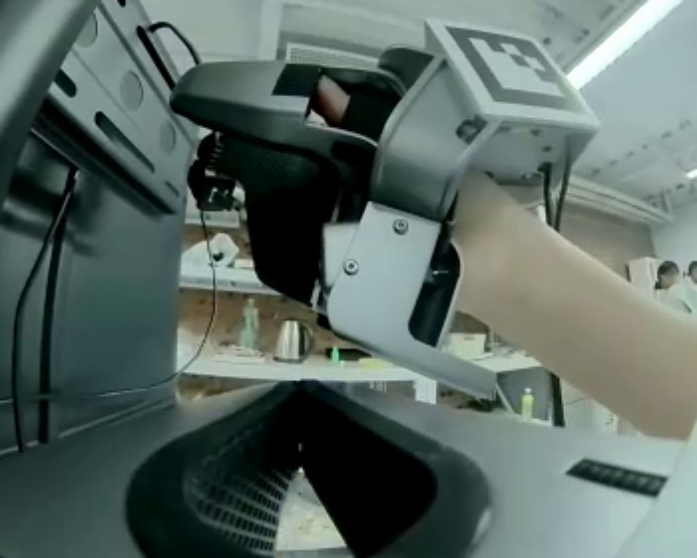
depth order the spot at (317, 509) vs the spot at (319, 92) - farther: the spot at (317, 509)
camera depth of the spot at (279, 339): 59 inches
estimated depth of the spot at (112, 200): 10 inches
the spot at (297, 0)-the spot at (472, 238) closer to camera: the spot at (472, 238)
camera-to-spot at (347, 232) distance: 4 inches
